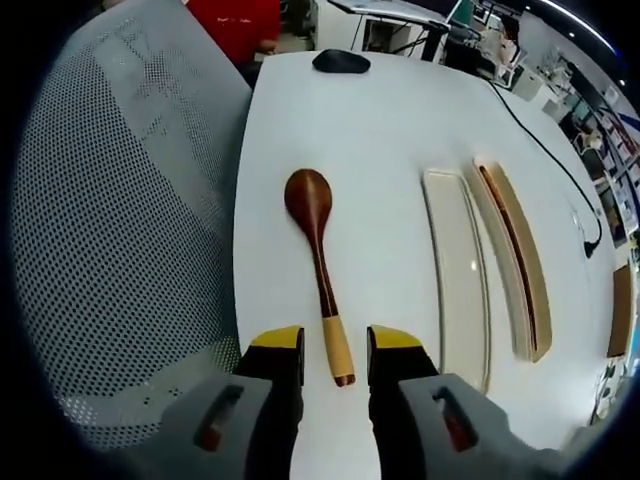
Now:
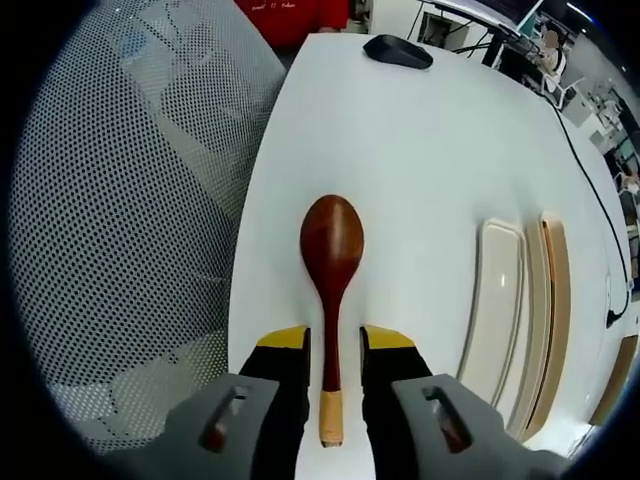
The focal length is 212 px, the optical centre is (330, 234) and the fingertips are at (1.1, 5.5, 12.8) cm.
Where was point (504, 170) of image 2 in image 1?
[439, 134]
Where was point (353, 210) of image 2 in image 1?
[321, 176]
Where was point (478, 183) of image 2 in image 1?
[416, 146]
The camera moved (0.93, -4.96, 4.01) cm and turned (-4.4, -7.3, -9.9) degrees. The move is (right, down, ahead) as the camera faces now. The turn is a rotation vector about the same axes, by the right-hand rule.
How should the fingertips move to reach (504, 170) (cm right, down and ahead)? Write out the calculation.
Match in image 1: (439, 134)
Lens distortion: large, but it has little effect on this depth
Without the rotation = (439, 134) rotated by (4.4, 7.3, 9.9) degrees = (501, 129)
Shift in y = 129 − 170 = -41 px
Pixels from centre = 129 − 234 = -105 px
Depth = (focal length × move down − pixels from centre × move ahead) ÷ shift = (212 × (-4.96) − (-105) × 4.01) ÷ (-41) = (-1051.52 − (-421.05)) ÷ (-41) = -630.47 ÷ (-41) = 15.4 cm
Right of the camera ≈ 17.7 cm
Down from the camera ≈ -6.5 cm
Offset = (right, down, depth) − fingertips = (17.7, -6.5, 15.4) − (1.1, 5.5, 12.8) = (16.6, -12.0, 2.6) cm
Between the fingers? no
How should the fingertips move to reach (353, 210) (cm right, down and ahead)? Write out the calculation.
Match in image 1: (321, 176)
Lens distortion: small
Without the rotation = (321, 176) rotated by (4.4, 7.3, 9.9) degrees = (360, 159)
Shift in y = 159 − 210 = -51 px
Pixels from centre = 159 − 234 = -75 px
Depth = (focal length × move down − pixels from centre × move ahead) ÷ shift = (212 × (-4.96) − (-75) × 4.01) ÷ (-51) = (-1051.52 − (-300.75)) ÷ (-51) = -750.77 ÷ (-51) = 14.7 cm
Right of the camera = (x − centre x) × depth ÷ focal length = (353 − 330) × 14.7 ÷ 212 = 1.6 cm
Down from the camera = (y − centre y) × depth ÷ focal length = (210 − 234) × 14.7 ÷ 212 = -1.7 cm
Offset = (right, down, depth) − fingertips = (1.6, -1.7, 14.7) − (1.1, 5.5, 12.8) = (0.5, -7.2, 1.9) cm
Between the fingers? no
